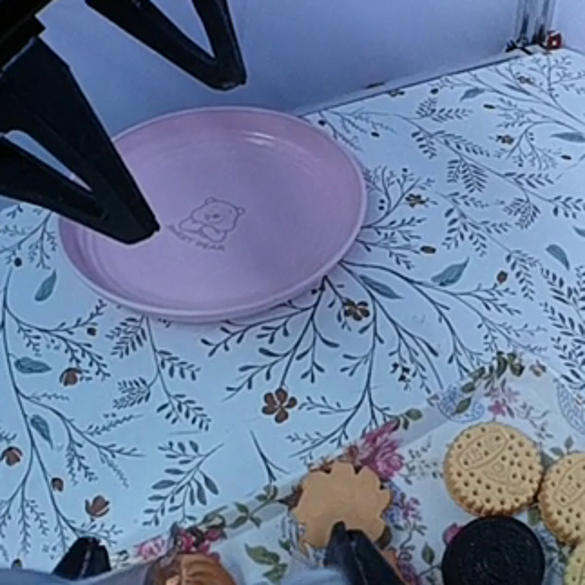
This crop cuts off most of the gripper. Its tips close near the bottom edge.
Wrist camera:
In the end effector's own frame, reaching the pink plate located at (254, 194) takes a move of 1.2 in right, 2.4 in down and 13.0 in forward.
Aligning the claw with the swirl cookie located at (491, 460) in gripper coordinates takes 5.1 in right and 4.4 in down.
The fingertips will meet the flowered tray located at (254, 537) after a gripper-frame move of 0.7 in right, 5.5 in down and 4.5 in forward.
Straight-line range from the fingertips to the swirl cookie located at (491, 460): 8.3 in.
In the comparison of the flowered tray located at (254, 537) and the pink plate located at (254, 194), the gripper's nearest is the flowered tray.
